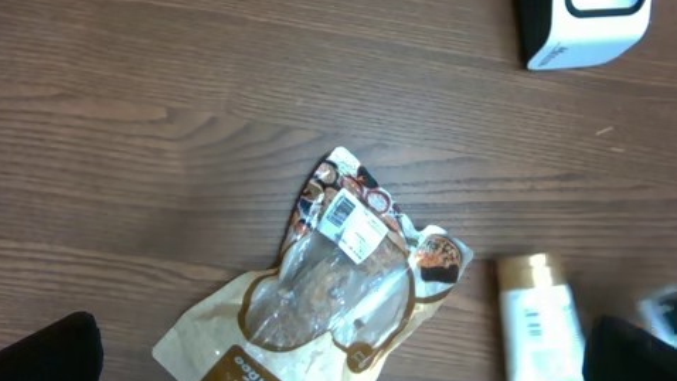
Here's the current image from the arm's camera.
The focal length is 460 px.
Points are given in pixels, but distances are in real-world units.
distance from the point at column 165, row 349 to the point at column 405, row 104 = 11.2 inches.
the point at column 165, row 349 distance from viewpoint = 14.3 inches.
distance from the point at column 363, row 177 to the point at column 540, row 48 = 7.4 inches.
